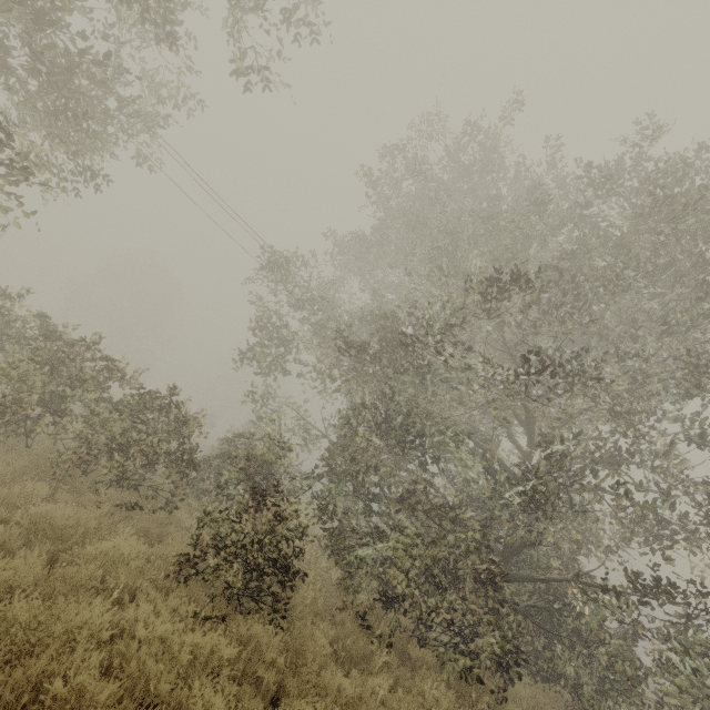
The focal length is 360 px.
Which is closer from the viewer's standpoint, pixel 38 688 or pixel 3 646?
pixel 38 688

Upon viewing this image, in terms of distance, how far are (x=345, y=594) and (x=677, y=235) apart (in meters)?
10.6

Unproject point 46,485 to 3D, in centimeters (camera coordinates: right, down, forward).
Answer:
(-571, 241, 656)

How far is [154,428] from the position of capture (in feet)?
29.3

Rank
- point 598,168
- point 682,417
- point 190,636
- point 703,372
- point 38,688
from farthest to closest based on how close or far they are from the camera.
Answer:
point 598,168
point 682,417
point 703,372
point 190,636
point 38,688

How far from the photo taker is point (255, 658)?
4.98m

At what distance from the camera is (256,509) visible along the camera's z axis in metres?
7.04

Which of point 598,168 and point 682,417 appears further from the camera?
point 598,168

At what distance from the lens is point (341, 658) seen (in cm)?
621

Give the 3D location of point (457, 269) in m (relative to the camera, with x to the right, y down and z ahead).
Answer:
(2.85, -2.39, 9.87)

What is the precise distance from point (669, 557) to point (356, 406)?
6493 millimetres

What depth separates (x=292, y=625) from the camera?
21.7ft

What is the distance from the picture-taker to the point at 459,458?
23.7 ft

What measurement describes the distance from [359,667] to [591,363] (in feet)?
21.0

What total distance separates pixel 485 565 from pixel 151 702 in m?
6.03

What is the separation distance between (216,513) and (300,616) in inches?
102

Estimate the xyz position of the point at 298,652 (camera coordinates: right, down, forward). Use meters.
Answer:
(-0.85, 4.50, 5.37)

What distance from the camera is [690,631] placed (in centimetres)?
532

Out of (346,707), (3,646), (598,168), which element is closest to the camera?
(3,646)

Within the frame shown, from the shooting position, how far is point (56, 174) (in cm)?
841

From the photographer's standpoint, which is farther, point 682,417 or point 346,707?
point 682,417

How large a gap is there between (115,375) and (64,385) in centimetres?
140

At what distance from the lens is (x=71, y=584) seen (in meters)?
4.43
